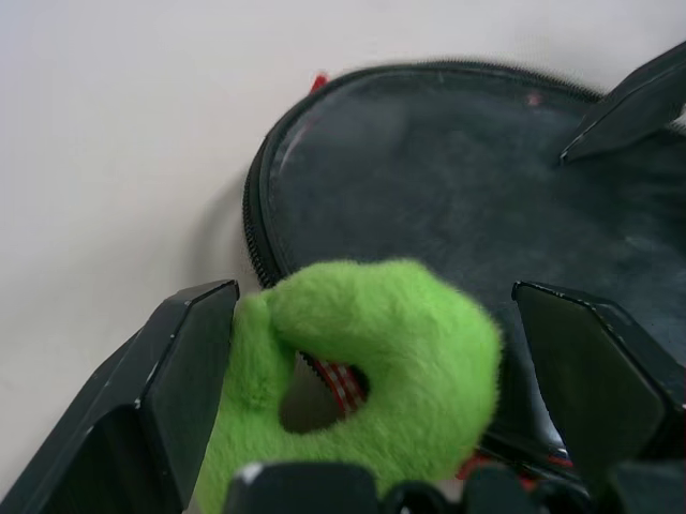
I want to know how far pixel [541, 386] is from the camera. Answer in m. about 0.087m
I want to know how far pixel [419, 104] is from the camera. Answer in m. about 0.169m
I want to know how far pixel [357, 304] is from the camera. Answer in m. about 0.083m
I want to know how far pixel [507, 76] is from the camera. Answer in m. about 0.187m
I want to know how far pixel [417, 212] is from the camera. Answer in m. about 0.134m
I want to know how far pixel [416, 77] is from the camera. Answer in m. about 0.177m
